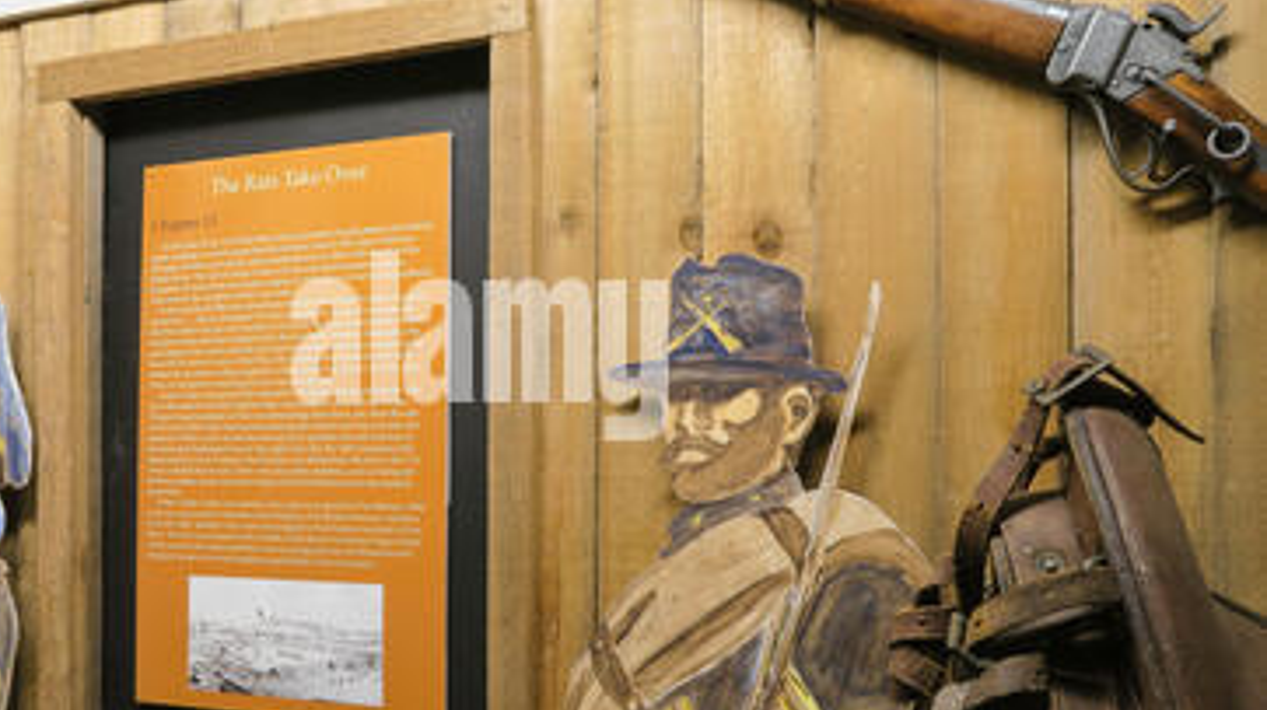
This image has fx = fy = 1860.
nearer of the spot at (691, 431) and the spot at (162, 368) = The spot at (691, 431)
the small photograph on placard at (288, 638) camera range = 7 feet
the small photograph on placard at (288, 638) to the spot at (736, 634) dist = 2 feet
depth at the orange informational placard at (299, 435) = 7 feet
